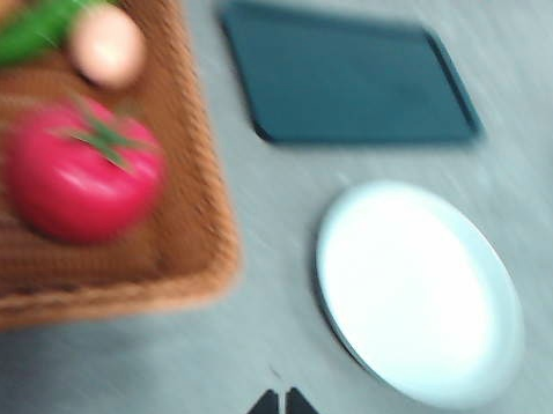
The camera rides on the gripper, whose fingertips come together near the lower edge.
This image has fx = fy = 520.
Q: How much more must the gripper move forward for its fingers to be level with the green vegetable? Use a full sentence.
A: The approach-axis offset between the TCP and the green vegetable is 261 mm.
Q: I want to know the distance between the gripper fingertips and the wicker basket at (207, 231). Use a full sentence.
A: Right now, the wicker basket is 202 mm from the gripper tips.
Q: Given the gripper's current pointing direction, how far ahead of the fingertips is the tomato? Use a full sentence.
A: Looking down the gripper's axis, the fingertips are behind the tomato by 165 mm.
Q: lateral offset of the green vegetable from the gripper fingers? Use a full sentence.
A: Lining my fingers up with the green vegetable takes a sideways move of 176 mm left.
